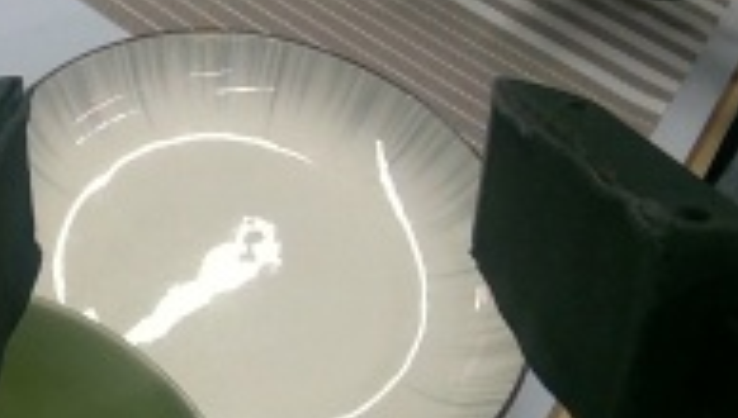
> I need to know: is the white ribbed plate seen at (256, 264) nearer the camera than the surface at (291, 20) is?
yep
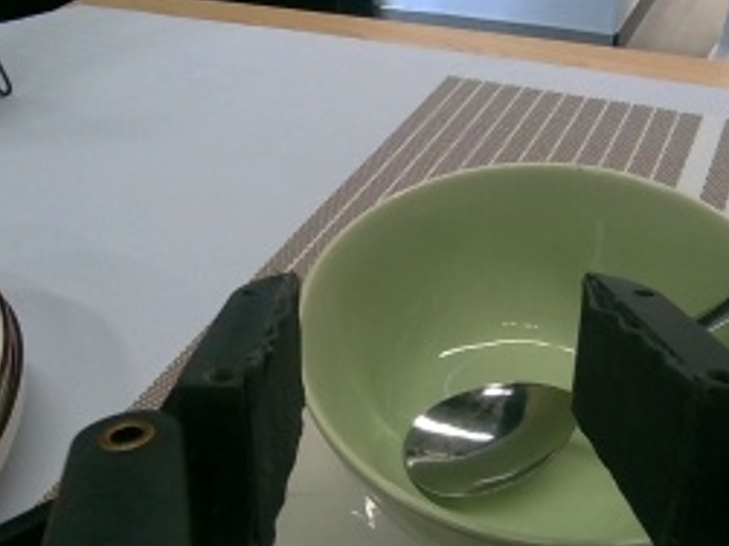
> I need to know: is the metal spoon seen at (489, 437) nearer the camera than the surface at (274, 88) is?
yep
